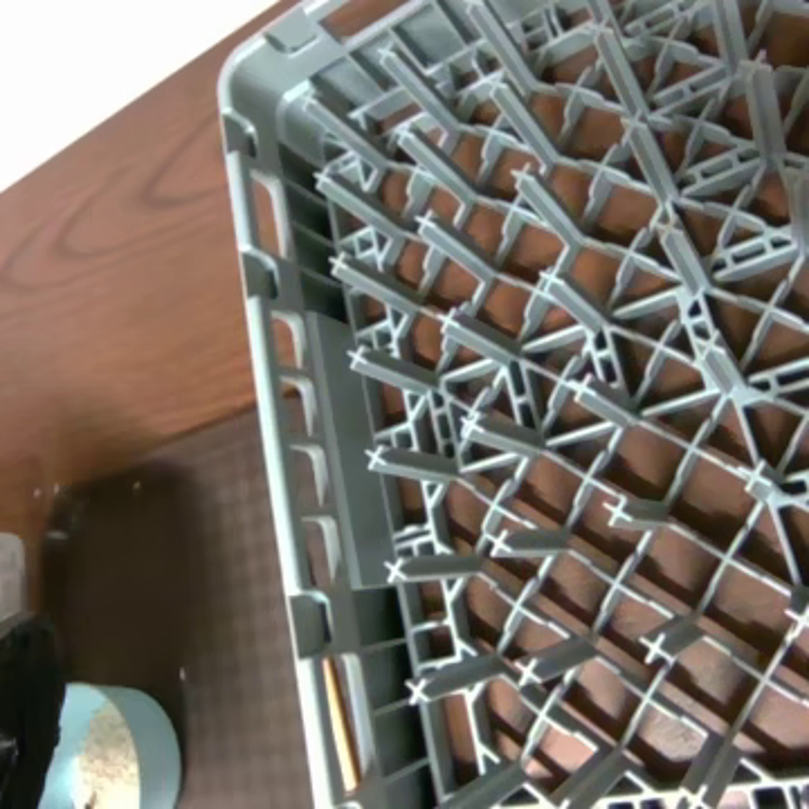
The rack at <473, 338> lies roughly 32.1 cm from the fingertips.
